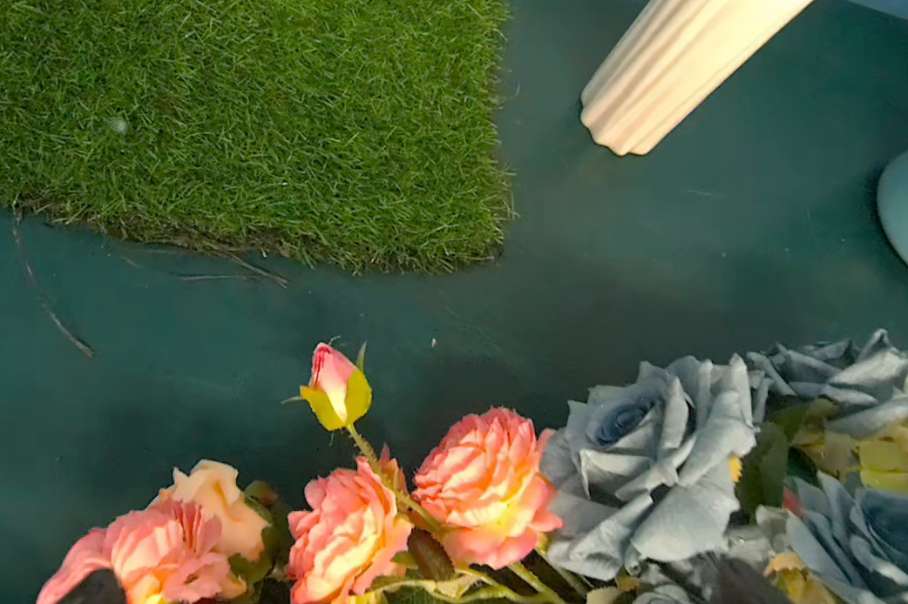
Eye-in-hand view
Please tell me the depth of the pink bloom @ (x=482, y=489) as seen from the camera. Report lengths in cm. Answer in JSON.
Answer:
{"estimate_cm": 24.1}
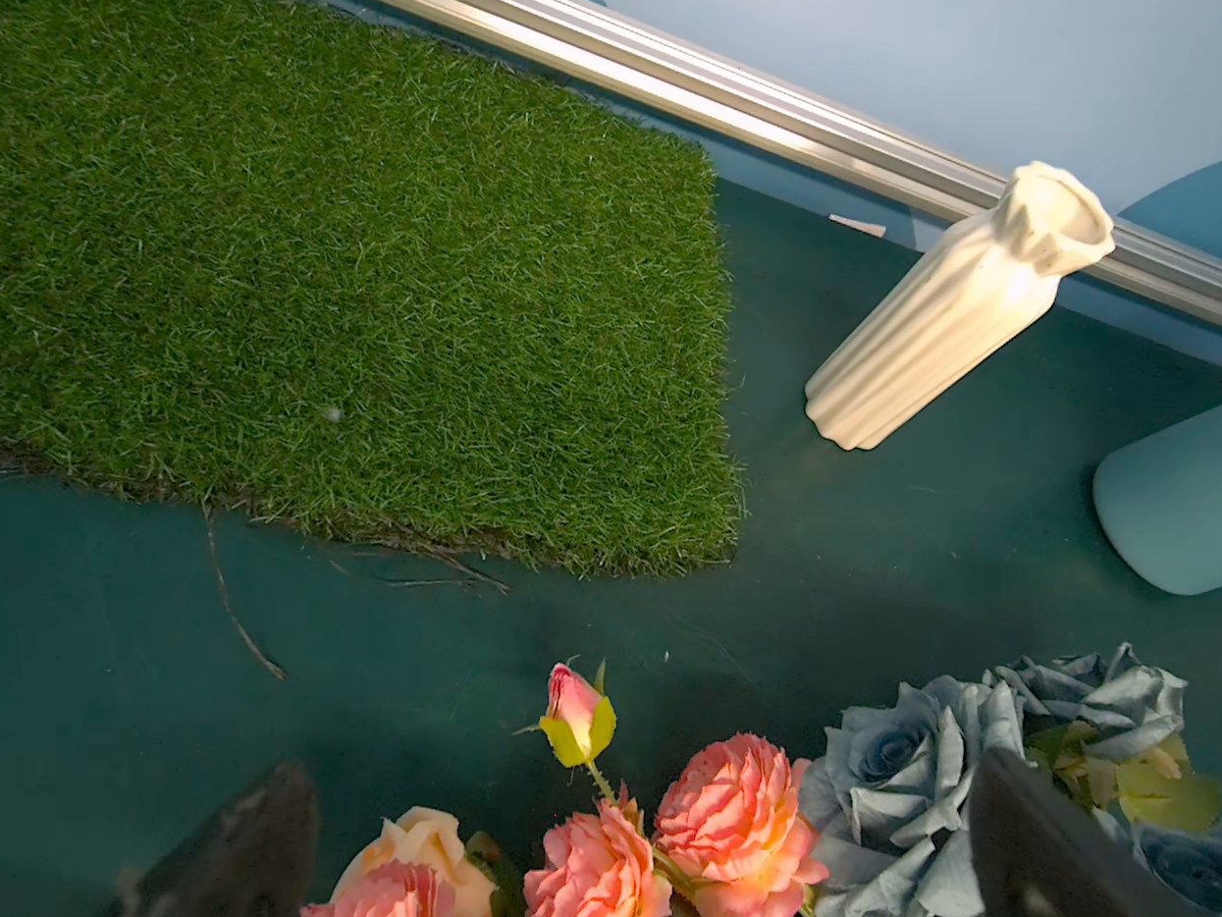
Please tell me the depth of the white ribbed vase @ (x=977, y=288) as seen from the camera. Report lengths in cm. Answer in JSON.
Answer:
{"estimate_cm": 29.0}
